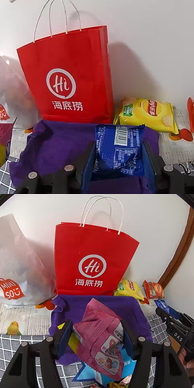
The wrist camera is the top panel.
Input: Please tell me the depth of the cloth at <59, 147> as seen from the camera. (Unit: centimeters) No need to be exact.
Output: Around 32cm.
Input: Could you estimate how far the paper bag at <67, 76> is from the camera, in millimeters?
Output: Around 278mm.
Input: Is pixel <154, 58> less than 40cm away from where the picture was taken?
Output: Yes.
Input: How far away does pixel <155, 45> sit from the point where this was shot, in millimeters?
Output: Around 313mm.
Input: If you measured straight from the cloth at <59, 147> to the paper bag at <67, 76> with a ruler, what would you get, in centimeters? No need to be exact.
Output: Around 19cm.
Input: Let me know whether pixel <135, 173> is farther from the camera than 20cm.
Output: No.
